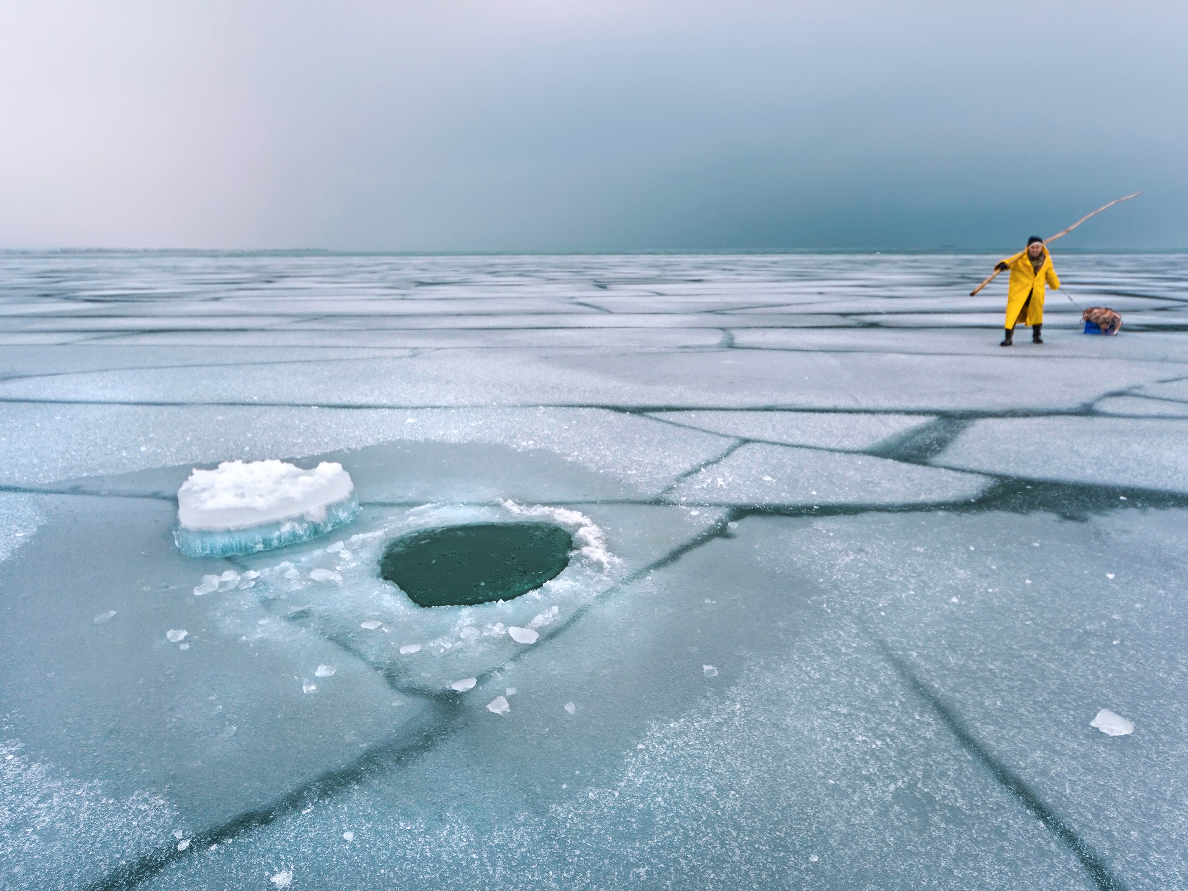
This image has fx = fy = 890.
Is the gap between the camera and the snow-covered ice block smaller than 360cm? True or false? False.
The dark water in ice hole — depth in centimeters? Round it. 453
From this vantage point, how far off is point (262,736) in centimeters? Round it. 328
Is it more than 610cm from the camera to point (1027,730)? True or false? False.
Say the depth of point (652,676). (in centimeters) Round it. 364
